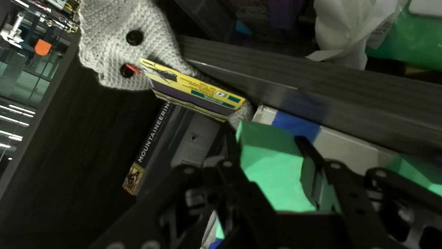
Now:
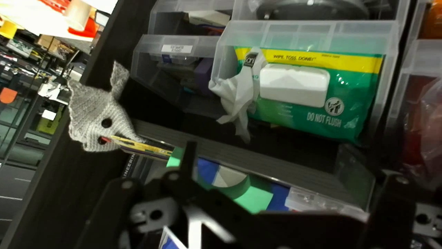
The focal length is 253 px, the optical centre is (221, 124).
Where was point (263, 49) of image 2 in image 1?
out of view
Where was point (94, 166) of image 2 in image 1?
[116, 115]
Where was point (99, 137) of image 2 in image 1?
[122, 65]
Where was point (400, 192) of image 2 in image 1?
on the gripper
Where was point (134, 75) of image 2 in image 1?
out of view
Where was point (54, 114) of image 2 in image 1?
hidden
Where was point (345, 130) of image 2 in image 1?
out of view
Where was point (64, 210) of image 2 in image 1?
[74, 169]
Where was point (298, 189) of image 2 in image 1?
out of view
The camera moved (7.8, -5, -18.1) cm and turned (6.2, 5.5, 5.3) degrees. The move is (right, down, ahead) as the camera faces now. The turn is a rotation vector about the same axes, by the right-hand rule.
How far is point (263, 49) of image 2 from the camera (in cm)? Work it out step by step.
Same point in image 1: out of view, so can't triangulate
Depth by eye ≈ 43.5 cm
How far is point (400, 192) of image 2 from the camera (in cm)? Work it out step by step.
Same point in image 1: it moves with the camera, so can't triangulate
Depth by eye ≈ 10.4 cm
